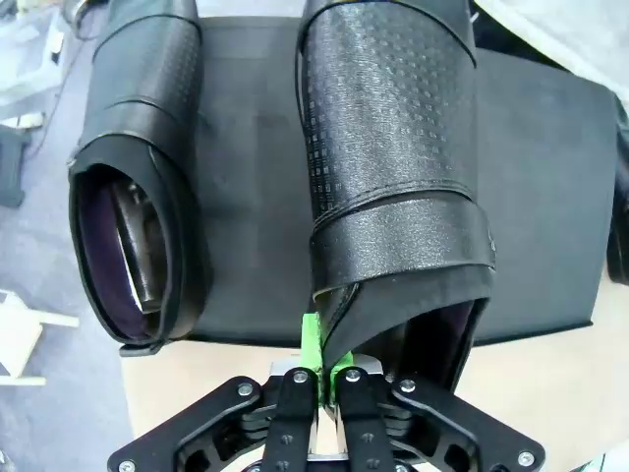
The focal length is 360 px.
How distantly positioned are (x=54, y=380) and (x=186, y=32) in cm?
160.1

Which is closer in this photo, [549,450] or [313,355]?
[313,355]

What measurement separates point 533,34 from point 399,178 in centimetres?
45.7

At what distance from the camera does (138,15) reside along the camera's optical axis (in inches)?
7.10

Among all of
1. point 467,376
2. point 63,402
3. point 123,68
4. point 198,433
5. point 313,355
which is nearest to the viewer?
point 198,433

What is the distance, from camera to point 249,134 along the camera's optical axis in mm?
242

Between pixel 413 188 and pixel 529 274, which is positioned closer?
pixel 413 188

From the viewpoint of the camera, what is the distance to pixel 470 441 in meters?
0.075

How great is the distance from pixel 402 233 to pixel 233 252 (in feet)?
0.609

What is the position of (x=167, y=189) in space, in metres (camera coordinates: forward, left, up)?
(0.167, 0.074, 0.025)

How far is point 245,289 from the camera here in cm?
26.8

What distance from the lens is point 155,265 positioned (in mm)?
220

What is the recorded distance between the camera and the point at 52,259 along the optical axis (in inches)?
45.64

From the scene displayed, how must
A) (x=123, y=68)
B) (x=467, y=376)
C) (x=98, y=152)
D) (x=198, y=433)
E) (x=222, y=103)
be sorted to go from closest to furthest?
(x=198, y=433) → (x=98, y=152) → (x=123, y=68) → (x=222, y=103) → (x=467, y=376)

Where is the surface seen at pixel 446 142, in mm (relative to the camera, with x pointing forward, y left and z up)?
(107, -43, 31)

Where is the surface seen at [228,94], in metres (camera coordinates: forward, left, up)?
(0.235, 0.061, 0.102)

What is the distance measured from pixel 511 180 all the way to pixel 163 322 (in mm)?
275

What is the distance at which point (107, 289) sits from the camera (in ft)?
0.629

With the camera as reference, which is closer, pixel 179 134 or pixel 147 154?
pixel 147 154

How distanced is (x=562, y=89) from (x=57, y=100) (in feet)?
5.573

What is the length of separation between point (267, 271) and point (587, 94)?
1.108 feet

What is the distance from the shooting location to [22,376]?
3.525 feet

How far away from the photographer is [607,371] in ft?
1.205
